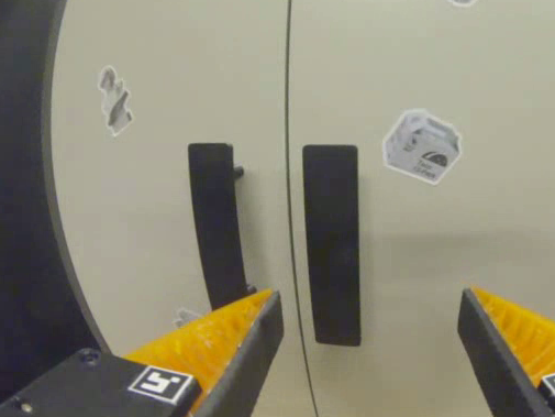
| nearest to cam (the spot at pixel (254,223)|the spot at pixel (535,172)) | The spot at pixel (535,172). |
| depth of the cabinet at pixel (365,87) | 20.8 cm. |
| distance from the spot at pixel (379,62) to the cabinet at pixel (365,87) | 2.1 cm. |
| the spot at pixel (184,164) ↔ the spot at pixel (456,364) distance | 27.6 cm. |
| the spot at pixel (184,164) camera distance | 26.6 cm. |
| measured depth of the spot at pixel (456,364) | 23.8 cm. |
